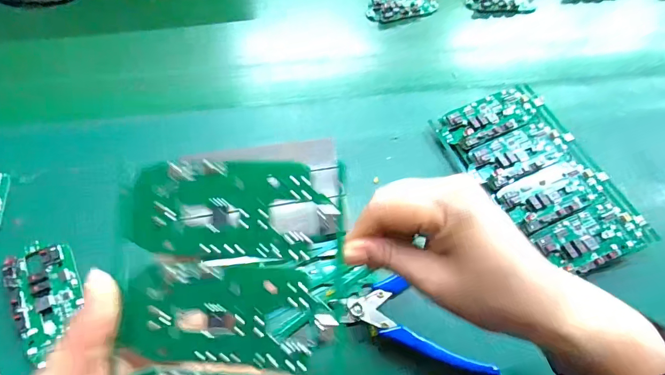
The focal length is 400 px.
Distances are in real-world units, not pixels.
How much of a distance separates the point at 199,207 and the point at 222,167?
22 millimetres

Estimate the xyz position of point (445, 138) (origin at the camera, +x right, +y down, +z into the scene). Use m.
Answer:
(0.113, -0.049, 0.406)

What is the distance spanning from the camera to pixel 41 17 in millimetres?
468

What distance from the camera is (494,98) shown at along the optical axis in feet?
1.389

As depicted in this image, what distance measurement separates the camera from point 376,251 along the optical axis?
219 millimetres

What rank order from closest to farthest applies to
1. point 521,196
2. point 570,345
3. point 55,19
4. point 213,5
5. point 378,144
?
point 570,345 < point 521,196 < point 378,144 < point 55,19 < point 213,5

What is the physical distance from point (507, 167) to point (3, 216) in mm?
450

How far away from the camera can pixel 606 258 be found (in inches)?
13.66

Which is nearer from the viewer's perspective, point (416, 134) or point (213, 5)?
point (416, 134)

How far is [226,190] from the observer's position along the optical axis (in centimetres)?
18.6

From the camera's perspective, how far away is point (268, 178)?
0.184m

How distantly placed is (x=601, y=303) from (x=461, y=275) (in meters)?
0.095

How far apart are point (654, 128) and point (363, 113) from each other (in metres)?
0.300

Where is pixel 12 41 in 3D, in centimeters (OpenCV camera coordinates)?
(-36.8, -16.8, 43.8)

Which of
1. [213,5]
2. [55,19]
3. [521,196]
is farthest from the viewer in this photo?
[213,5]

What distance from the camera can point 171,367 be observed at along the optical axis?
0.180m

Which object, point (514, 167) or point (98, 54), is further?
point (98, 54)

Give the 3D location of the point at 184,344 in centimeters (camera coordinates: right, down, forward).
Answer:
(-6.9, 7.3, 18.1)

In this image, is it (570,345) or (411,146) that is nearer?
(570,345)

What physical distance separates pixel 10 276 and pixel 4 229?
5.0 centimetres

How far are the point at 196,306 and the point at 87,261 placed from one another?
187 millimetres

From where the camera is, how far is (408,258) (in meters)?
0.212

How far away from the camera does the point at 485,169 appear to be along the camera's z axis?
393 millimetres
